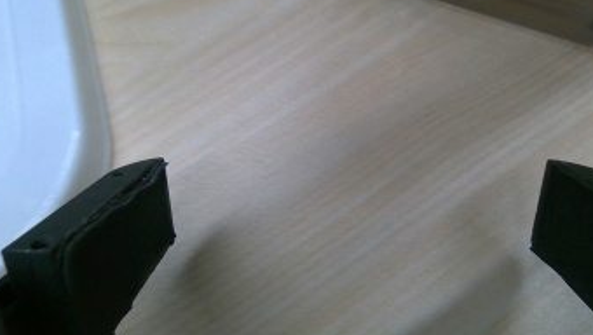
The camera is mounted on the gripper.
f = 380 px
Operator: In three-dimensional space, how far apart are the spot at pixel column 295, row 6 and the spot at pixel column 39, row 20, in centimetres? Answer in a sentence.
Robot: As the crow flies, the spot at pixel column 295, row 6 to the spot at pixel column 39, row 20 is 9.5cm.
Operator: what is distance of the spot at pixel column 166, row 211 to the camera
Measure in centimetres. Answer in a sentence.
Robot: The range from the camera to the spot at pixel column 166, row 211 is 8.5cm.
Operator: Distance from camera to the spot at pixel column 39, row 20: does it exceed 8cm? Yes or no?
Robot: yes
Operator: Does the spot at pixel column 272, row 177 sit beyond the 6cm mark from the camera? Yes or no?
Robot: yes
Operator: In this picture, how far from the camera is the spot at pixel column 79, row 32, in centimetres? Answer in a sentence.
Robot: The estimated depth of the spot at pixel column 79, row 32 from the camera is 14.1cm.
